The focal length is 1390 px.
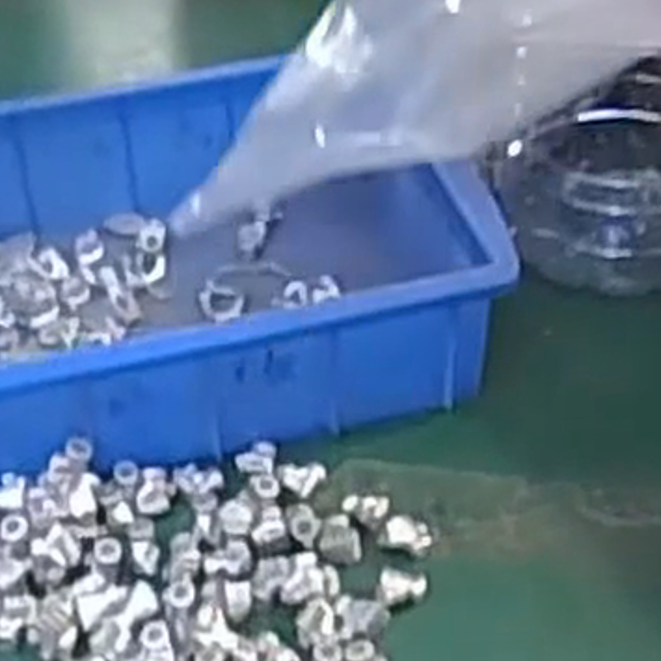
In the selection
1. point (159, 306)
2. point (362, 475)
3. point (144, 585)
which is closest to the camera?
point (144, 585)

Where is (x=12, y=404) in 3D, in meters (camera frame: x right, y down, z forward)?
(-0.112, 0.026, 0.490)

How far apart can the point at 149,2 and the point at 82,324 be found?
1.464 feet

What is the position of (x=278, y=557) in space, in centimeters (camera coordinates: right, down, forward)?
(-1.9, 8.1, 49.3)

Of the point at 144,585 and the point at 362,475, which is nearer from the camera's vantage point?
the point at 144,585

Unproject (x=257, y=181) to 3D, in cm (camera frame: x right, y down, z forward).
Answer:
(-2.7, -5.5, 52.0)

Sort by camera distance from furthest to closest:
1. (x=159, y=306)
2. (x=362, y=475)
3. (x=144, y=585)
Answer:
(x=159, y=306)
(x=362, y=475)
(x=144, y=585)

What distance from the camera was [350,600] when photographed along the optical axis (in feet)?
1.584

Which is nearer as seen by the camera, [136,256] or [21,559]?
[21,559]

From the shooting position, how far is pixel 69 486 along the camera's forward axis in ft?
1.655

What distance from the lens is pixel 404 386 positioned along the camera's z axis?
1.779 feet

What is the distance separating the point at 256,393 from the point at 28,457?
0.086m

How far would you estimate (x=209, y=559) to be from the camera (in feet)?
1.624

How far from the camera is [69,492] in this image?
0.503 metres

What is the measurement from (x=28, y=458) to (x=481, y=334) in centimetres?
17.6

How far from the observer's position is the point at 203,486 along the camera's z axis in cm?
52.2

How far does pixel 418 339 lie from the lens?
1.738 ft

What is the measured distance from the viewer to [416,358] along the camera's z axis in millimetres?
535

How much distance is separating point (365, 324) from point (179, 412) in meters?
0.077

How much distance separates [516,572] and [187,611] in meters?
0.122

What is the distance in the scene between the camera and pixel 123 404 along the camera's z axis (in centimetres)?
50.9

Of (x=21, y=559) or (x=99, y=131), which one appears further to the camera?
(x=99, y=131)

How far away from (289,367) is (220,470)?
0.048 m
